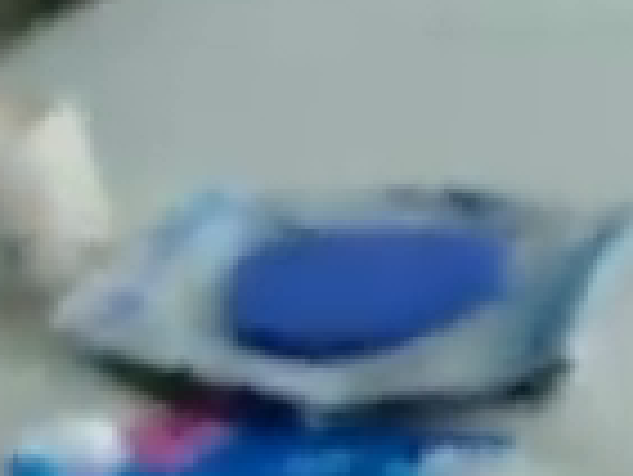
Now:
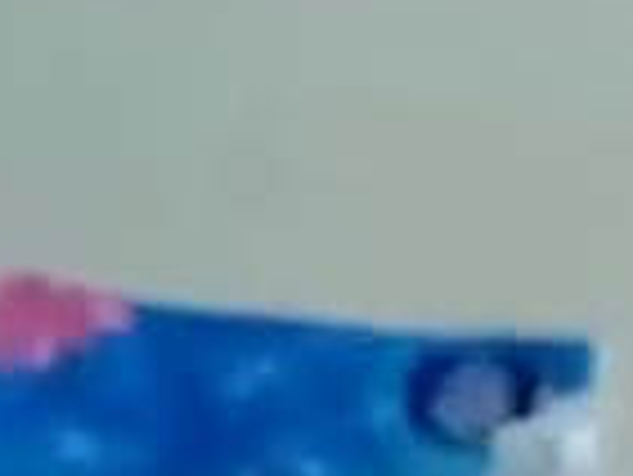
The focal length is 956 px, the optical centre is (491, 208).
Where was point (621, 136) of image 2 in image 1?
out of view
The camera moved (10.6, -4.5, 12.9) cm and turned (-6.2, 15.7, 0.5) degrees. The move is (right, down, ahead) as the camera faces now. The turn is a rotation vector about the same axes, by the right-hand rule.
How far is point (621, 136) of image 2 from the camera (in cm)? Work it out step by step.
Same point in image 1: out of view, so can't triangulate
Estimated depth ~ 23.3 cm
